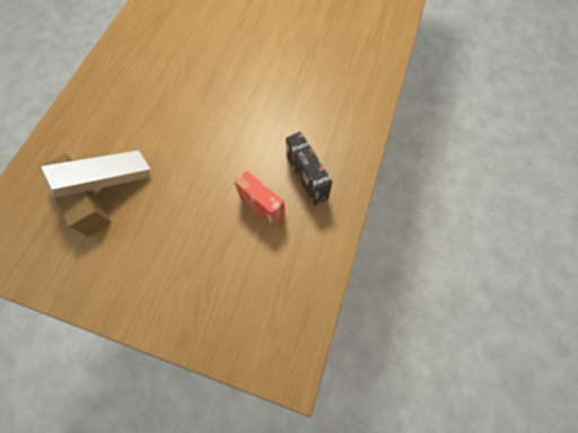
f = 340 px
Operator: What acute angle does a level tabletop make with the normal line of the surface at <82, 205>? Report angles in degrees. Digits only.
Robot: 89
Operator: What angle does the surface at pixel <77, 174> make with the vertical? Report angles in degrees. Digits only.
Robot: 60
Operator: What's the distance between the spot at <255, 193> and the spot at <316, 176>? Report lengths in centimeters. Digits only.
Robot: 8.9
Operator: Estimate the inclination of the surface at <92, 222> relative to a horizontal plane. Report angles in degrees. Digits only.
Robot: 90
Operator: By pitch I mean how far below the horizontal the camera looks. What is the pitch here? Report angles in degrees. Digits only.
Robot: 69
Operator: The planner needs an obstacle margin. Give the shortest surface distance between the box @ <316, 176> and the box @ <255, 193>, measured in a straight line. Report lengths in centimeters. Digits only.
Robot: 4.7
